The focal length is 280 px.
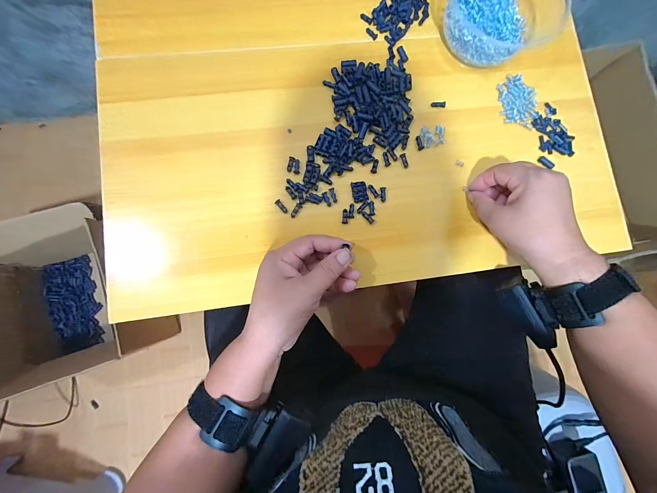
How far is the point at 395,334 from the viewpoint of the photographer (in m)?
0.447

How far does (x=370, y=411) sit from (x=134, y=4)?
514 mm

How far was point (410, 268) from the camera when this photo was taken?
12.71 inches

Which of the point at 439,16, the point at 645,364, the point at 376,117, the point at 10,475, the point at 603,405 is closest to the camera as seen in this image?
the point at 645,364

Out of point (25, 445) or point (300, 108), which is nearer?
point (300, 108)

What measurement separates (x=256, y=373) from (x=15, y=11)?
87.0 cm

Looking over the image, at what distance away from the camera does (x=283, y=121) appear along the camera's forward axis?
1.090 ft

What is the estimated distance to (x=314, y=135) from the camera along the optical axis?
32.7 centimetres

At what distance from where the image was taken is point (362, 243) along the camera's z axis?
319 millimetres

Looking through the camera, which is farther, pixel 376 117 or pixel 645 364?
pixel 376 117

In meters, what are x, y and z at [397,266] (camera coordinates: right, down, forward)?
(0.078, 0.023, 0.322)

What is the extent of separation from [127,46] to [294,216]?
0.283 meters

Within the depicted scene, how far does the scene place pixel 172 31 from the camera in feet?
1.134

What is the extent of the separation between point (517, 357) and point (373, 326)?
0.651ft

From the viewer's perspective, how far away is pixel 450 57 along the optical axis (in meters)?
0.359

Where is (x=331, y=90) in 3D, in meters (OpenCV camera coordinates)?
(0.003, -0.185, 0.336)

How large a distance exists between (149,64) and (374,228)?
33.1 centimetres

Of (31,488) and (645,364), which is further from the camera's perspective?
(31,488)

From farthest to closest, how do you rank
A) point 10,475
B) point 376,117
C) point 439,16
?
point 10,475
point 439,16
point 376,117

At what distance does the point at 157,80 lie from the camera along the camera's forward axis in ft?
1.118

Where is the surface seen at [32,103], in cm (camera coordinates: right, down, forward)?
(-83.5, -40.4, 80.0)

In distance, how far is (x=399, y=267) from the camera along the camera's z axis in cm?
32.2

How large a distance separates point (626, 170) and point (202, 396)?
3.406ft
